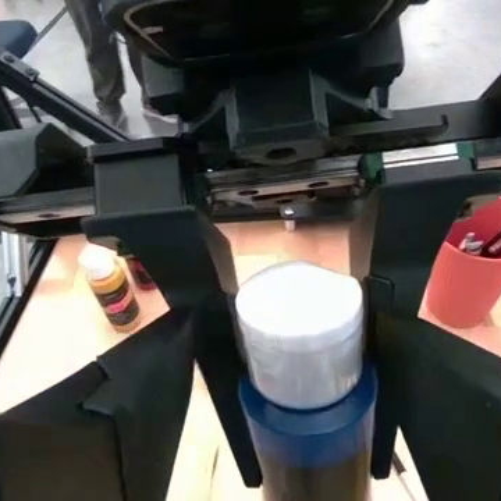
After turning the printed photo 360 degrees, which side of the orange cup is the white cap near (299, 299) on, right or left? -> left
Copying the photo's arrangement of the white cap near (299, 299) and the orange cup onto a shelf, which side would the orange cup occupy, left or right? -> right
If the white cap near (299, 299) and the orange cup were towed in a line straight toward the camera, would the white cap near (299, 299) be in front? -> yes
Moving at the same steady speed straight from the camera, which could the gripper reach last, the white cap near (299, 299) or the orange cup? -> the orange cup
